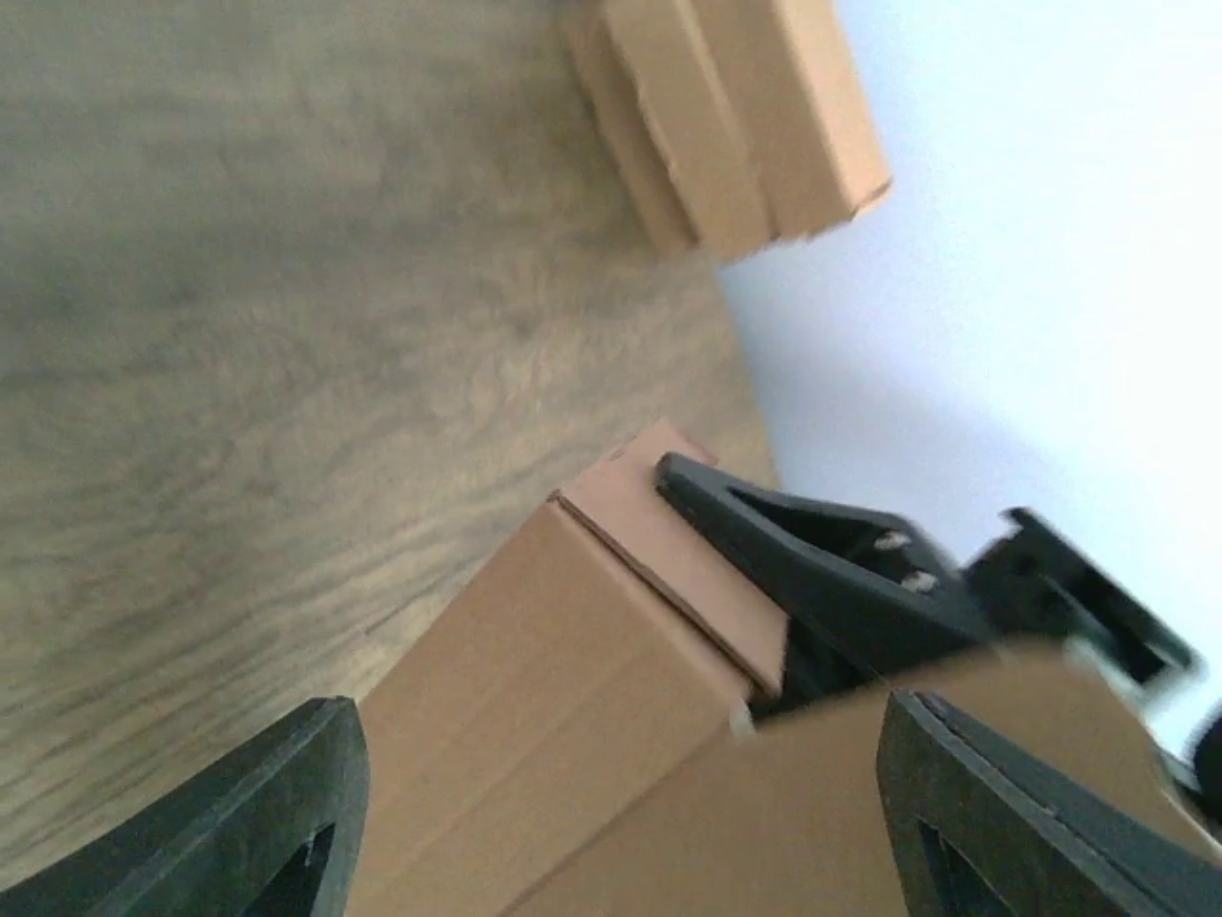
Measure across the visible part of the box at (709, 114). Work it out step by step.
True size ~ 17.1 cm
Endpoints: (610, 148), (853, 67)
Size in the image = sqrt((853 - 610)**2 + (148 - 67)**2) = 256 px
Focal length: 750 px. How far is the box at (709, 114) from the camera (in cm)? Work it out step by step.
Depth = focal length * true size / size in the image = 750 * 17.1 / 256 = 50.1 cm
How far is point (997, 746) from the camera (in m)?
0.07
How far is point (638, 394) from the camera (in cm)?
52.4
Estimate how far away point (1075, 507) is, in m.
0.60
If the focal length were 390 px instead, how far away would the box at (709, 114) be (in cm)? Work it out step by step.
Depth = focal length * true size / size in the image = 390 * 17.1 / 256 = 26.1 cm
